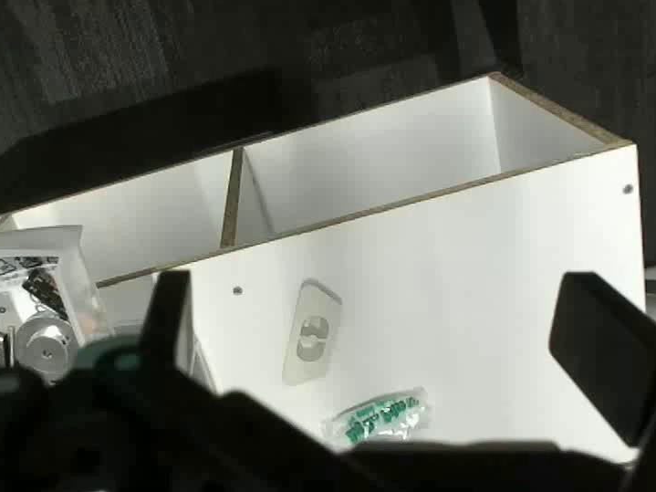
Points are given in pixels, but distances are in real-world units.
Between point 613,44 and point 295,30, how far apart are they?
1.890ft

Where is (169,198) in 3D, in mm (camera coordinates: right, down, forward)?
(-193, -58, 796)

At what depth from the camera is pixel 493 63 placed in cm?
125.4

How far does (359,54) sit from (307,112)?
0.140 meters

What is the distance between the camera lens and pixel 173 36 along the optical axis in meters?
1.199

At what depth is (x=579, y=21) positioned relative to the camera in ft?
4.126

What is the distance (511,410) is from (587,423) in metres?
0.066

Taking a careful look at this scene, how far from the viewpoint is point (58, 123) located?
4.087 ft

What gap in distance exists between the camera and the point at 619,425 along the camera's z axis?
0.458 feet

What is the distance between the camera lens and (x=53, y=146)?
109.8 cm

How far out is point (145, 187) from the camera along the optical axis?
78.9 cm

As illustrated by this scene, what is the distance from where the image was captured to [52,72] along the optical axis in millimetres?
1206

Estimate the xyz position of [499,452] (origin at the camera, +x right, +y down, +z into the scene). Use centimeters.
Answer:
(2.4, 2.9, 9.8)

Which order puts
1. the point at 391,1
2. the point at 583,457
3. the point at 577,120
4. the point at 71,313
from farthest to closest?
the point at 391,1, the point at 577,120, the point at 71,313, the point at 583,457

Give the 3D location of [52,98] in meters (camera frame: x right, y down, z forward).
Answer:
(-0.522, -0.281, 1.226)

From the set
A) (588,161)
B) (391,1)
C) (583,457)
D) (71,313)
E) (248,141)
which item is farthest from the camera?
(391,1)

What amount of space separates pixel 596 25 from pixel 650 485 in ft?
4.361

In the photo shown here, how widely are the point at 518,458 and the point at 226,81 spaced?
121.0 centimetres

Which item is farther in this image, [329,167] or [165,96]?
[165,96]

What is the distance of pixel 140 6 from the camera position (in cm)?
117.4

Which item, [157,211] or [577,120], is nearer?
[577,120]

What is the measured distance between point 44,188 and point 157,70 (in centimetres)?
44.5

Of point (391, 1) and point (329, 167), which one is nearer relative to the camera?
point (329, 167)
